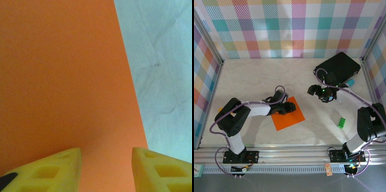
- Work out how far pixel [150, 101] is from the camera's viewpoint. In cm, please. Round it. Number only.
= 13
- Find the distance between pixel [113, 136] and the camera. In cm, please. Round it. Number only.
= 11
- Which of pixel [26, 100] and pixel [165, 32] is at the front, depth-wise?
= pixel [26, 100]
